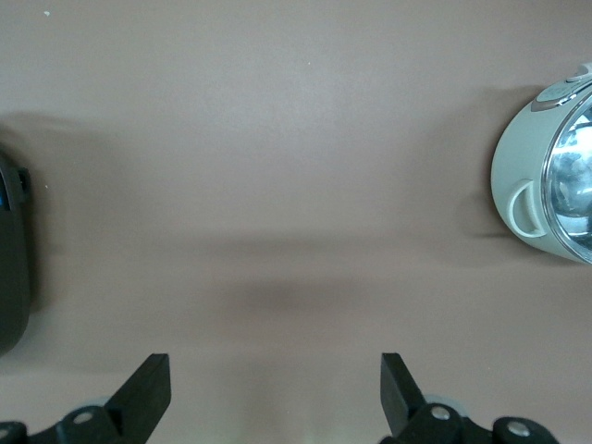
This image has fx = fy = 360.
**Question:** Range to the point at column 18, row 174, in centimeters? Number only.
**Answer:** 51.2

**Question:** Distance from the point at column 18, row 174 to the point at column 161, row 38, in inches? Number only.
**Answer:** 11.2

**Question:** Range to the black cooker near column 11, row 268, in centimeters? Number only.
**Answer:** 50.7

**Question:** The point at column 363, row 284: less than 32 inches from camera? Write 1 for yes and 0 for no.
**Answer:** 1

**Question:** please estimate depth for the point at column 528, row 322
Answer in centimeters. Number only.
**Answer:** 59.3

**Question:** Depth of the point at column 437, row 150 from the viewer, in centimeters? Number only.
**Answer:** 53.9

